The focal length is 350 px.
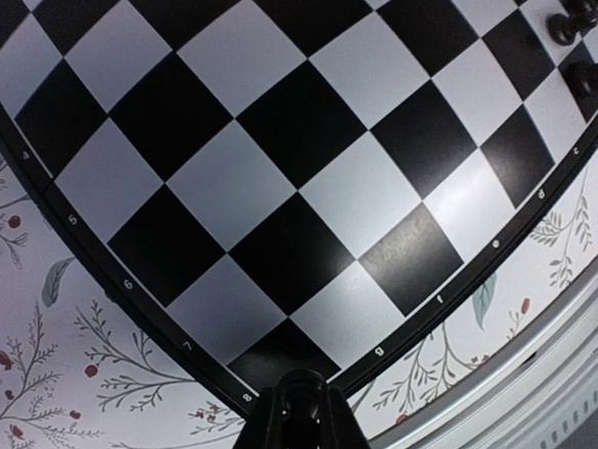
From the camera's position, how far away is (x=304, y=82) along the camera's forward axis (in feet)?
0.354

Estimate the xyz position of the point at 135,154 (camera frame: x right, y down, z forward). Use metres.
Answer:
(-0.055, -0.024, 0.107)

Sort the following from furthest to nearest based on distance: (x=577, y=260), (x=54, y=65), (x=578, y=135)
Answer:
1. (x=577, y=260)
2. (x=578, y=135)
3. (x=54, y=65)

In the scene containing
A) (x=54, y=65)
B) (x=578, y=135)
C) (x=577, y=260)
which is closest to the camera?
(x=54, y=65)

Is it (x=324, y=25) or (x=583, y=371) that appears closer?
(x=324, y=25)

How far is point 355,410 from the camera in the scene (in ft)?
0.489

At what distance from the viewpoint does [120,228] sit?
110 millimetres

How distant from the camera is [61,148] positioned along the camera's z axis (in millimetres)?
103

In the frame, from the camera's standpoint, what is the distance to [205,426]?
5.66 inches

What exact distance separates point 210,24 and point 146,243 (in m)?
0.078

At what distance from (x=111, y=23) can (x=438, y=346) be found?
0.192 metres

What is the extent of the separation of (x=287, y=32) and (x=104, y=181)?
8.1cm

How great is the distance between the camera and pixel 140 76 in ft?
0.336

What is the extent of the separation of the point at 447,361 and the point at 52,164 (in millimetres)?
191

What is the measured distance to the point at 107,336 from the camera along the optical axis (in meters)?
0.132

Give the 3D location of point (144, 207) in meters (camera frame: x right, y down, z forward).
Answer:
(-0.052, -0.006, 0.110)

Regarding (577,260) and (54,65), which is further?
(577,260)

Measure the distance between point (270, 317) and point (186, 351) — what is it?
35mm

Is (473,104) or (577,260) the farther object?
(577,260)

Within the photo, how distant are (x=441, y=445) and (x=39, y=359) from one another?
0.222m

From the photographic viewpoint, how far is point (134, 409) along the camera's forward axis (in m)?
0.139

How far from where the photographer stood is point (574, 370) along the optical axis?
16.2 centimetres

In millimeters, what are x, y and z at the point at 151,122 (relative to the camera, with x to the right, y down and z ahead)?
(-49, -34, 105)
